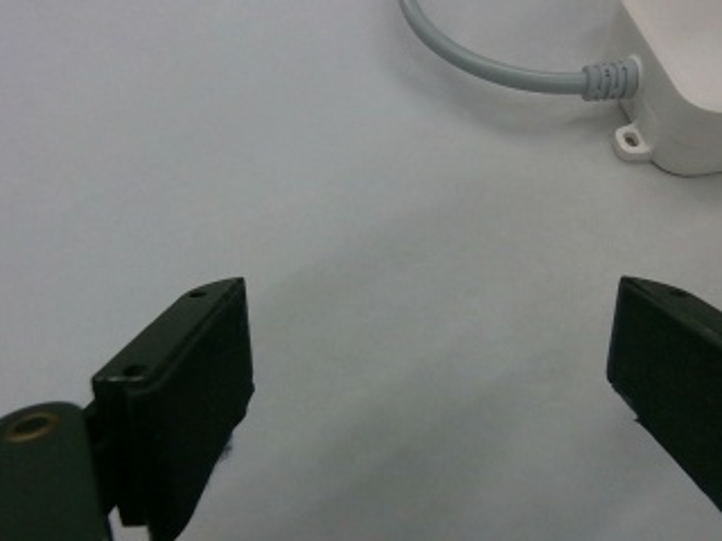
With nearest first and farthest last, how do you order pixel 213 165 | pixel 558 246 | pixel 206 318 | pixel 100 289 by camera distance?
pixel 206 318 → pixel 558 246 → pixel 100 289 → pixel 213 165

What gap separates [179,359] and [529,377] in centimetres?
9.4

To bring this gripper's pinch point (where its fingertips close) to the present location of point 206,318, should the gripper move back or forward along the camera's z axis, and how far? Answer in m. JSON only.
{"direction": "back", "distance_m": 0.030}

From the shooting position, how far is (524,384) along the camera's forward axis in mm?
129

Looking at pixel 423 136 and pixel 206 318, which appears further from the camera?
pixel 423 136

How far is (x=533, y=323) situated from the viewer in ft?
0.453

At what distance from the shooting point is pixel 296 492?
12.6 cm

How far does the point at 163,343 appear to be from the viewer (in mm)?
75

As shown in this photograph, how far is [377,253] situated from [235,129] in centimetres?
8.9

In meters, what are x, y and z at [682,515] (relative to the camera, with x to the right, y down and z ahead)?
(0.074, 0.056, 0.107)

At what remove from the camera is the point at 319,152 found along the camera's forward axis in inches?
7.47

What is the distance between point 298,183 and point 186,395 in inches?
4.75

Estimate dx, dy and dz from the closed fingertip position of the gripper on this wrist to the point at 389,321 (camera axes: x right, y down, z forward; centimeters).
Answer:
(-0.8, 0.8, 3.4)

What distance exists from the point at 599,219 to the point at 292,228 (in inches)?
4.01

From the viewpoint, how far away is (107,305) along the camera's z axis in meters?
0.168

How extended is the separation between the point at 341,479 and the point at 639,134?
14.5 cm

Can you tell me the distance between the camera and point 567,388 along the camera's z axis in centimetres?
12.7

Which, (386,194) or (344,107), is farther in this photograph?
(344,107)

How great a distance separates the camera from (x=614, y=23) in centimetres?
16.8

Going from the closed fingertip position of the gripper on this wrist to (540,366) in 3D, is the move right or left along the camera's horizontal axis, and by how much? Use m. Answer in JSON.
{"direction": "right", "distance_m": 0.032}

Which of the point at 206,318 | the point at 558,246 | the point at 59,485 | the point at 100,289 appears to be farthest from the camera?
the point at 100,289

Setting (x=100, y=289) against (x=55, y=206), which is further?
(x=55, y=206)

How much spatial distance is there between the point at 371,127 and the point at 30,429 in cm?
15.5

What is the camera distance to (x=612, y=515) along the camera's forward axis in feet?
0.360

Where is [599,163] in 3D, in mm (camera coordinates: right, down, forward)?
(82, -37, 164)

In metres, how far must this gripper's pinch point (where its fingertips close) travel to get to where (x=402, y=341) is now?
0.033

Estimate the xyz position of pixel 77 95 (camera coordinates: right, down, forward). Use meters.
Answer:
(-0.131, -0.082, 0.236)
